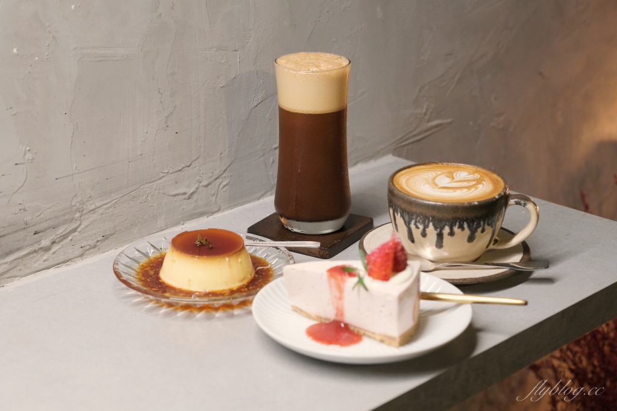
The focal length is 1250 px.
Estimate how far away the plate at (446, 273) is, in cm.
113.3
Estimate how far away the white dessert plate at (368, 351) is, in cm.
100.5
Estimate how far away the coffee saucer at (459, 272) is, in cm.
113.3
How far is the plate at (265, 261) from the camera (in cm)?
108.8
